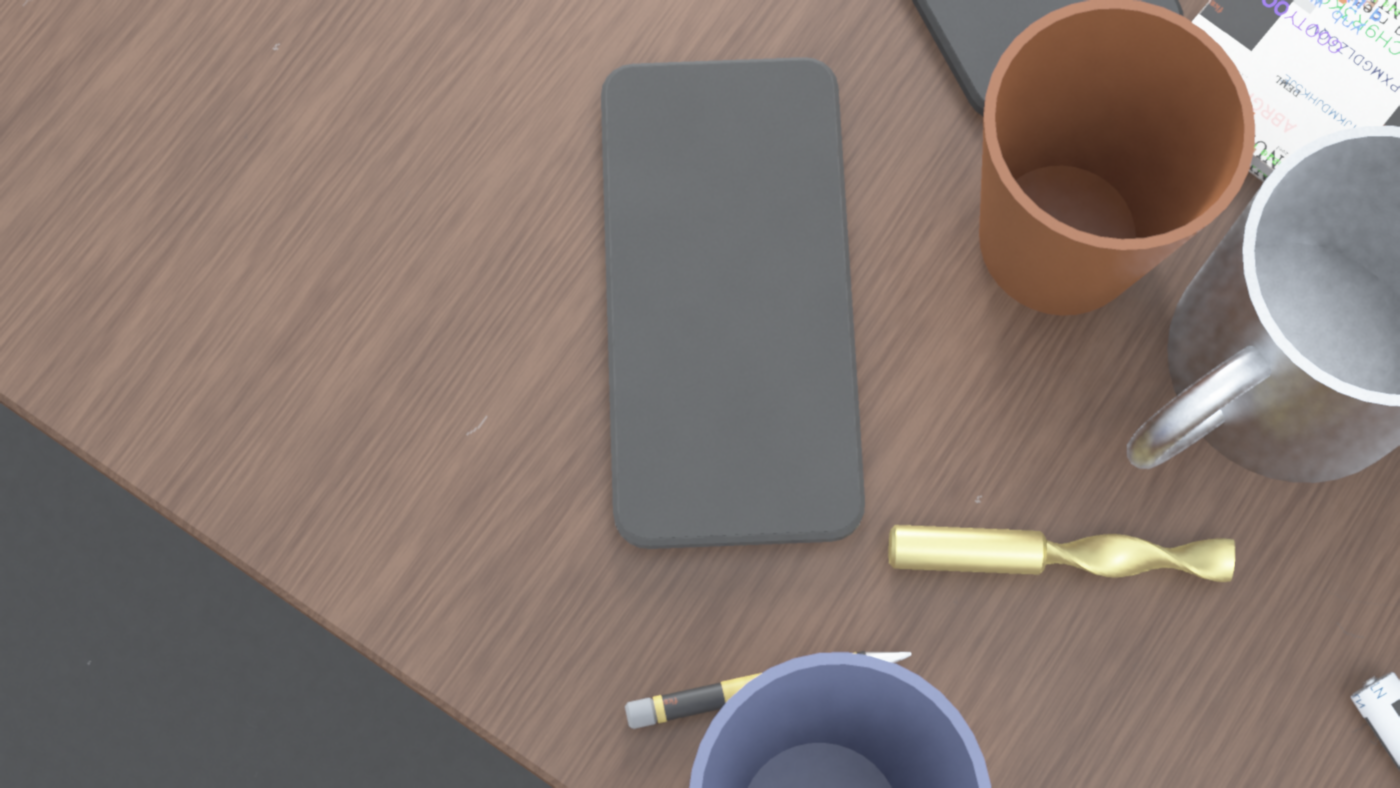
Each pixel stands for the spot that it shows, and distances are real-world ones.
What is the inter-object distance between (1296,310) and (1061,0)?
0.125 meters

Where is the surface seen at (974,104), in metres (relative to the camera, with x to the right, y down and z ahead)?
(0.088, -0.093, 0.635)

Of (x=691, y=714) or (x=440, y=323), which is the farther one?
(x=440, y=323)

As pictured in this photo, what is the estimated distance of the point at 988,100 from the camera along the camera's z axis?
1.778 ft

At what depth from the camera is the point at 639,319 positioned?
612 mm

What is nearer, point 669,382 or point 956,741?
point 956,741

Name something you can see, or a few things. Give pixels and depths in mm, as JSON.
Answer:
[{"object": "phone", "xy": [729, 305], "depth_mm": 613}, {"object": "mug", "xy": [1315, 305], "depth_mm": 618}]

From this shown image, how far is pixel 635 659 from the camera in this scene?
0.592m

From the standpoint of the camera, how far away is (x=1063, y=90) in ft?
1.927

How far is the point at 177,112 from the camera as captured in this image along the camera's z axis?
2.098ft

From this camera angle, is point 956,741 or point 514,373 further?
point 514,373

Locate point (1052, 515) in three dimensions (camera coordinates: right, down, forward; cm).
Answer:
(10.7, 3.7, 60.4)

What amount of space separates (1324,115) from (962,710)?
22.1 centimetres

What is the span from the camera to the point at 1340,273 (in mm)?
621

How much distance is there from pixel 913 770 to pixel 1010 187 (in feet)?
0.533

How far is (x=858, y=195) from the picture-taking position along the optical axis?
63.2 cm

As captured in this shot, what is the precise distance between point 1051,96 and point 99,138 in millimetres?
301

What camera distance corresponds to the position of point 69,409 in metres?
0.613
